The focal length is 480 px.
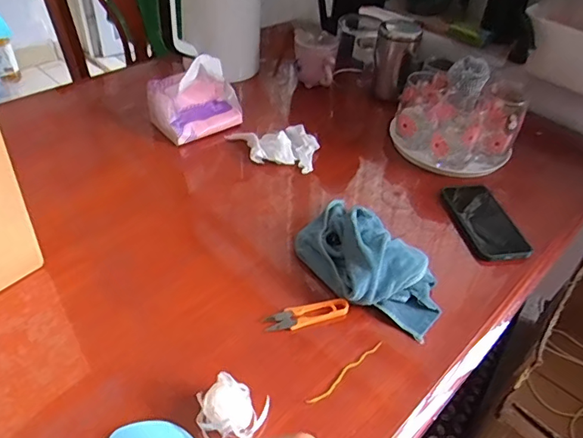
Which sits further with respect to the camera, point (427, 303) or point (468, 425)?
point (468, 425)

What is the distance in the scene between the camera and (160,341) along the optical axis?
467 mm

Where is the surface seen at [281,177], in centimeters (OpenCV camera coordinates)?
(-1.4, -6.0, 68.8)

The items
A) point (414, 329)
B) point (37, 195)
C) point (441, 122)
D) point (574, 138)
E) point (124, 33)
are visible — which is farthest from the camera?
point (124, 33)

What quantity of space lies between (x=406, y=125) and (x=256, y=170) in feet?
0.798

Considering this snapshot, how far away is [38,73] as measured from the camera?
2145 mm

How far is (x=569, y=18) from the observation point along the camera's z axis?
83.5 cm

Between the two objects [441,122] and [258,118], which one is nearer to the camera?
[441,122]

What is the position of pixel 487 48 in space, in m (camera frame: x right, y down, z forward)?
(0.368, -0.321, 0.899)

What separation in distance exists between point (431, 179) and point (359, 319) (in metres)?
0.321

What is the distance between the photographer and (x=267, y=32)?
1.314m

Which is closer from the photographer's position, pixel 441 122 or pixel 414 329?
pixel 414 329

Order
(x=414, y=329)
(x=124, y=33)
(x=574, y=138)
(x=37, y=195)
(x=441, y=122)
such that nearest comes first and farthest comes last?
1. (x=414, y=329)
2. (x=37, y=195)
3. (x=441, y=122)
4. (x=574, y=138)
5. (x=124, y=33)

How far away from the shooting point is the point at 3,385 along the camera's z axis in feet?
1.384

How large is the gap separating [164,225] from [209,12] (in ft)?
1.355

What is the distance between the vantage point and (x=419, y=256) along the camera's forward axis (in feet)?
1.761

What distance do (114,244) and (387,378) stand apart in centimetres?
34.7

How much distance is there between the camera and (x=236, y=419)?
1.297 feet

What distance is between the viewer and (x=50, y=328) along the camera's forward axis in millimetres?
472

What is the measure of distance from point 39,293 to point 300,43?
571 millimetres

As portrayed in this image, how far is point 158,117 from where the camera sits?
0.720 meters

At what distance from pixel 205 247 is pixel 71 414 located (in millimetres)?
235

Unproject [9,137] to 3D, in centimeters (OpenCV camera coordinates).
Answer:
(-40.2, -11.6, 68.1)
